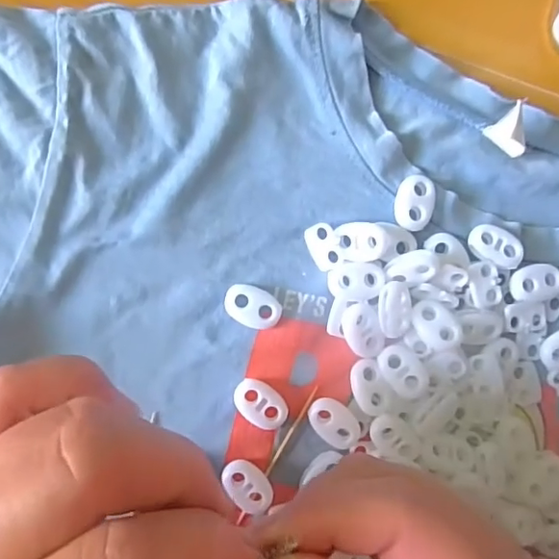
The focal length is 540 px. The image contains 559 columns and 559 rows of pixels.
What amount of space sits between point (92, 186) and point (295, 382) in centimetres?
10.9

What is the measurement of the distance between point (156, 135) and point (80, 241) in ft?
0.165

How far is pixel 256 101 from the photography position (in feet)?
0.691

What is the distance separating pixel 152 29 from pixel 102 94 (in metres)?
0.031

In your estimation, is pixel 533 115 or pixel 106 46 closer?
pixel 106 46

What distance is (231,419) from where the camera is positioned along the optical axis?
0.214 m

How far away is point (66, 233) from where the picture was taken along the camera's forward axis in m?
0.204

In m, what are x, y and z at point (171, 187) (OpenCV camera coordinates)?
(-0.042, -0.036, 0.208)

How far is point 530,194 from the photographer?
22.5 cm

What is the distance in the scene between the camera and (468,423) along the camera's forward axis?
223mm

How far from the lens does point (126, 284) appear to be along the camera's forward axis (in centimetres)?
20.9

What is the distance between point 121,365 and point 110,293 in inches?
1.10

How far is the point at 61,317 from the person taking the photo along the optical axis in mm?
204

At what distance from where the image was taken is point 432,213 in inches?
8.58

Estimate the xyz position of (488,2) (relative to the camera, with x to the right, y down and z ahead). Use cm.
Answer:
(9.0, -11.9, 23.4)

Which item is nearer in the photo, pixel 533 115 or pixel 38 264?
pixel 38 264

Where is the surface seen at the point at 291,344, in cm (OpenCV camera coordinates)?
(0.5, 2.6, 21.5)

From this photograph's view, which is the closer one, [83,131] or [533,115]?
[83,131]

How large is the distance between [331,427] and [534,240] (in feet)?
0.378

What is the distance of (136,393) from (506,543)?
136 millimetres

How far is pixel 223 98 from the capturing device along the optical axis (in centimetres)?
20.6
